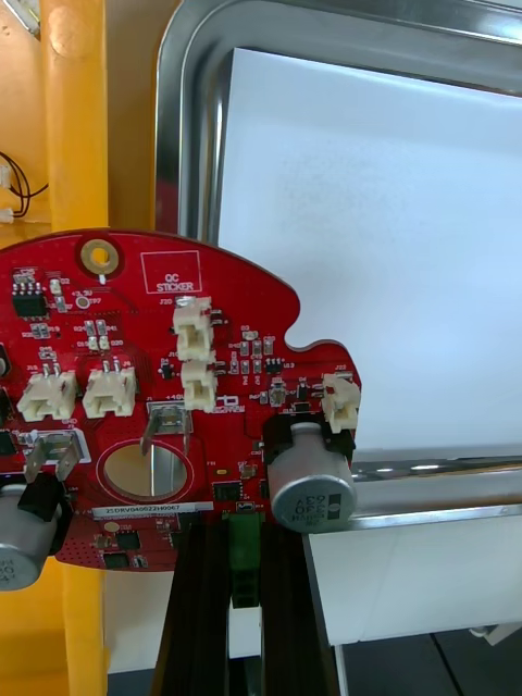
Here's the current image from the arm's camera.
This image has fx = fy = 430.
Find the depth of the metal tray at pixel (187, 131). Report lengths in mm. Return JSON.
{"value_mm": 162}
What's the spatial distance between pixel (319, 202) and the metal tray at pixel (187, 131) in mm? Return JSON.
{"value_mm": 71}
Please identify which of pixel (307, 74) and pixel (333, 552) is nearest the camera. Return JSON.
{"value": "pixel (307, 74)"}
